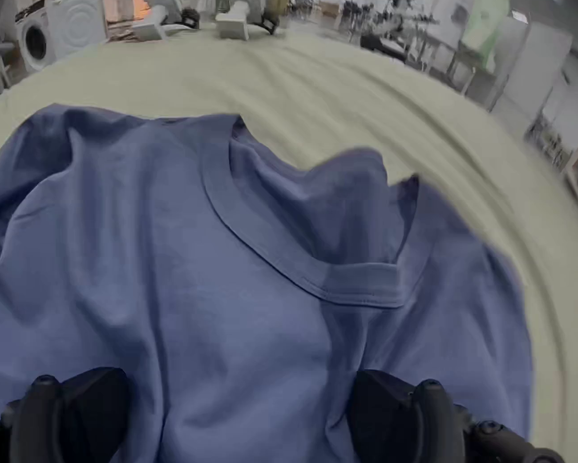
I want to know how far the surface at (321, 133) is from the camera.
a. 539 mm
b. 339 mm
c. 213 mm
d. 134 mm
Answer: c. 213 mm
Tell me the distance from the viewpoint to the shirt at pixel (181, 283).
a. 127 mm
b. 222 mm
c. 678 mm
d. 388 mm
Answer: a. 127 mm
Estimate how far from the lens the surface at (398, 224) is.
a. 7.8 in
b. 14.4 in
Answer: a. 7.8 in
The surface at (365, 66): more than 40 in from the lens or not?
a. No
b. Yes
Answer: a. No
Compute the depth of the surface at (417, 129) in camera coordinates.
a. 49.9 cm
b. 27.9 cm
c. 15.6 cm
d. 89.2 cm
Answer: b. 27.9 cm
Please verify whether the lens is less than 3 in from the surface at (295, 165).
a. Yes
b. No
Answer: b. No
